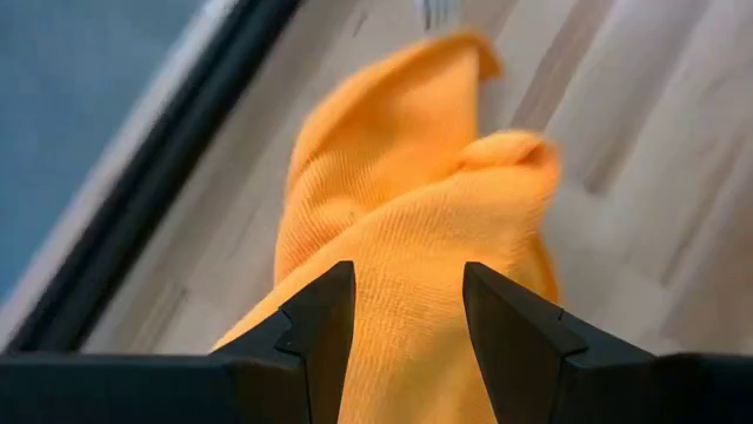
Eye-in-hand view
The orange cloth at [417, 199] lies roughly 4 cm from the fingertips.
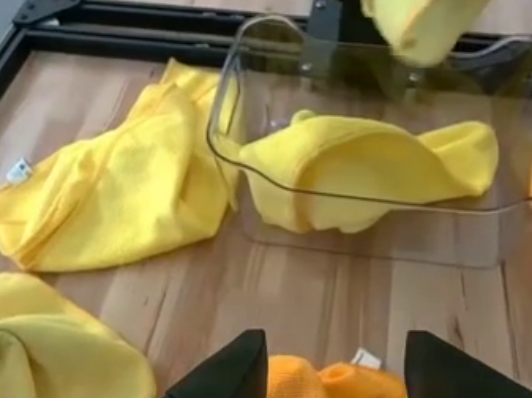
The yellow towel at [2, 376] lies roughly 29 cm from the fingertips.
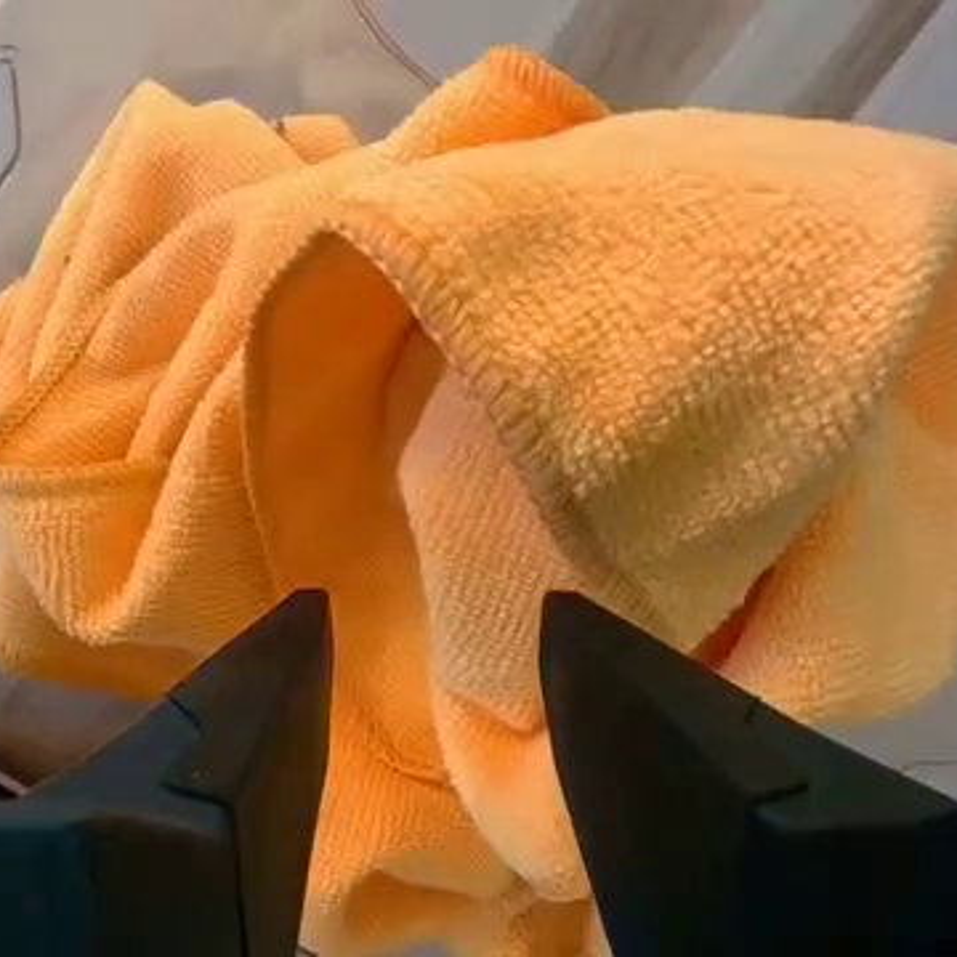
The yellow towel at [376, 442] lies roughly 6 cm from the fingertips.
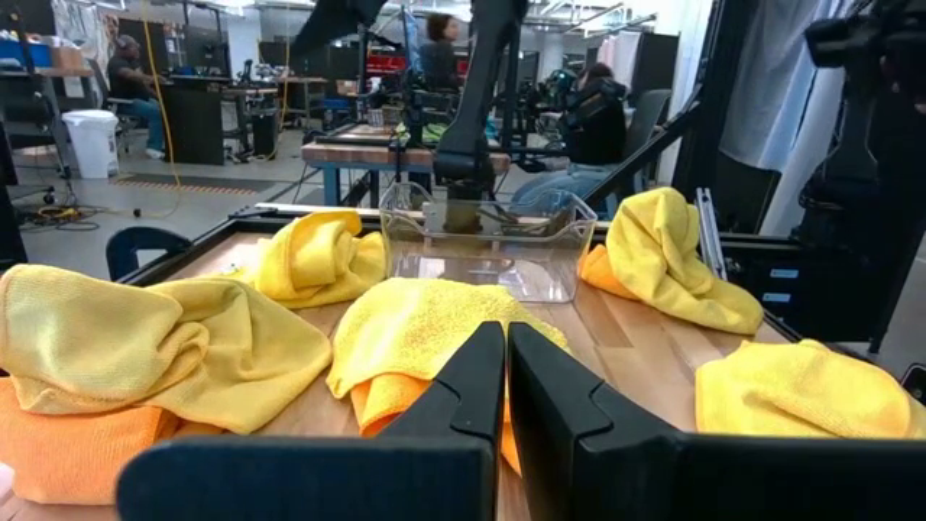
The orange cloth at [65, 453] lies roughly 30 cm from the fingertips.
